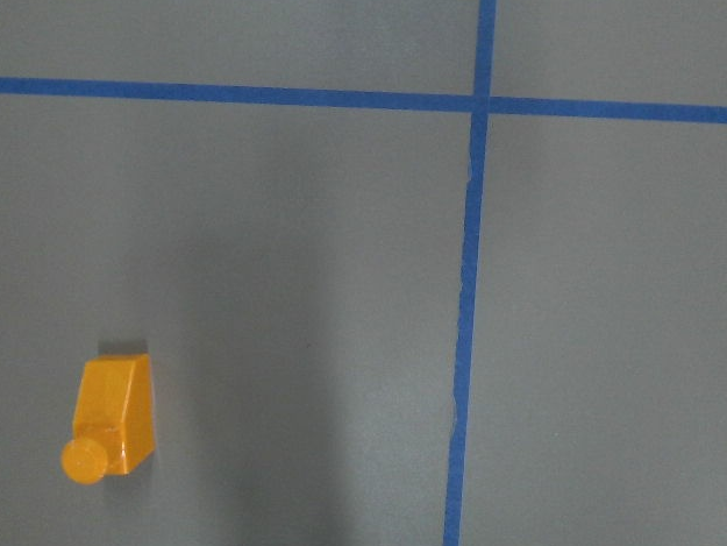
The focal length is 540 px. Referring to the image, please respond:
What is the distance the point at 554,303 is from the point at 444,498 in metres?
0.15

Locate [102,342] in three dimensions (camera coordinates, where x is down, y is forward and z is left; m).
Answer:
(0.045, 0.346, 0.168)

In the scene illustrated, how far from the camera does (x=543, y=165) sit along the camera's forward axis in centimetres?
33.3

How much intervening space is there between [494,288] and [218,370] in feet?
0.61

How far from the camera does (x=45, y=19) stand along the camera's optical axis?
0.33 m

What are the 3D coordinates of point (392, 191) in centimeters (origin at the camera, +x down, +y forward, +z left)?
(-5.1, 33.6, -1.8)

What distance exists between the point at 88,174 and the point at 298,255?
141mm

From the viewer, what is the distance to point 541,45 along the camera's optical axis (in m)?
0.33

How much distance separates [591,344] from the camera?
34.2 cm

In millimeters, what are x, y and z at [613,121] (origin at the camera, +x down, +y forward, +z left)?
(-93, 330, -154)

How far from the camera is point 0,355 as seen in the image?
34.8cm

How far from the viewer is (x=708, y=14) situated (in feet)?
1.06

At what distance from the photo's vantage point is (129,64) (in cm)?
33.2

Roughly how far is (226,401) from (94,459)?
0.08 m

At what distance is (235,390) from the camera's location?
348mm

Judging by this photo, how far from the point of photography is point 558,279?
339mm

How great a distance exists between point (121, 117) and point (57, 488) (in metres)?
0.25

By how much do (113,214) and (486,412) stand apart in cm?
27.0
